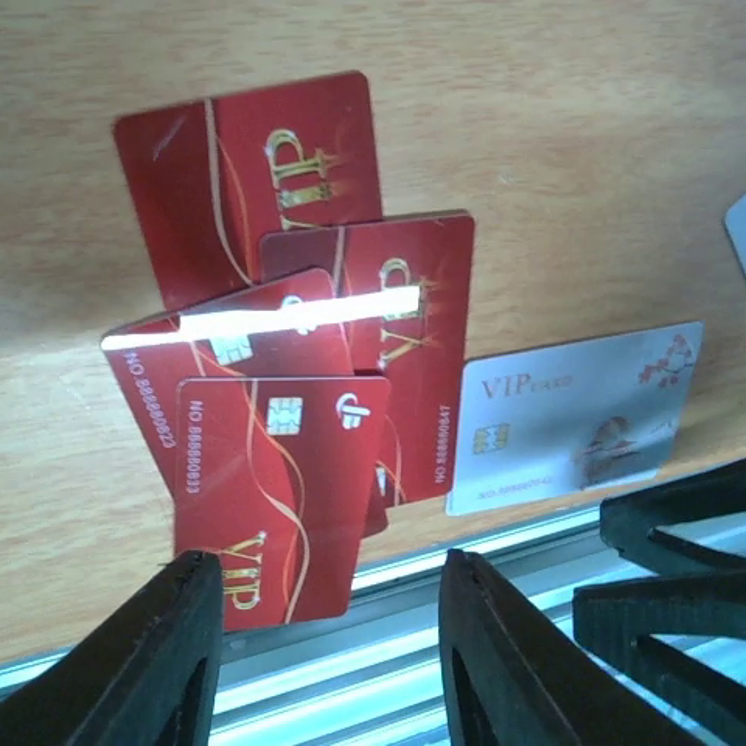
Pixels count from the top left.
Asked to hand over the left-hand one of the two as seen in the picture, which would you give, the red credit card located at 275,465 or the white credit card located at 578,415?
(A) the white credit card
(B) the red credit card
B
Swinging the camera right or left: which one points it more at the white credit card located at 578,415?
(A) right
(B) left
A
